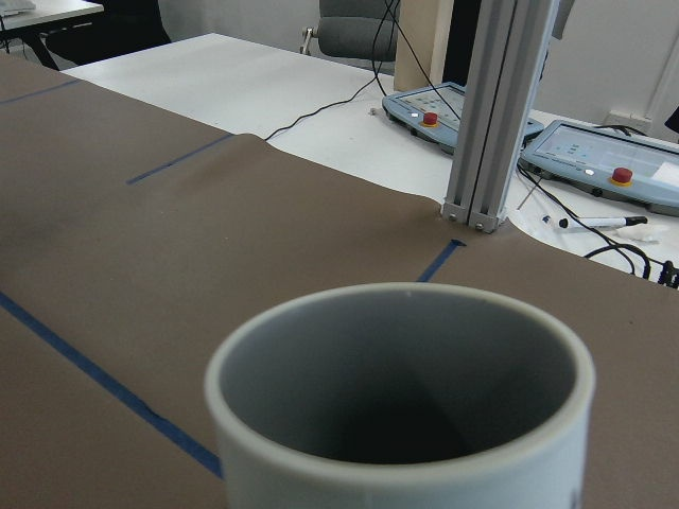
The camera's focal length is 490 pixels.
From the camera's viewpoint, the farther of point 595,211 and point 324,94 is point 324,94.
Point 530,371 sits 12.8 cm from the camera.
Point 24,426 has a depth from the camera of 33.6 cm.
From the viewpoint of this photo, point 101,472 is 31.3 cm away.
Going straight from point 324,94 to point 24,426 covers 101.4 cm.
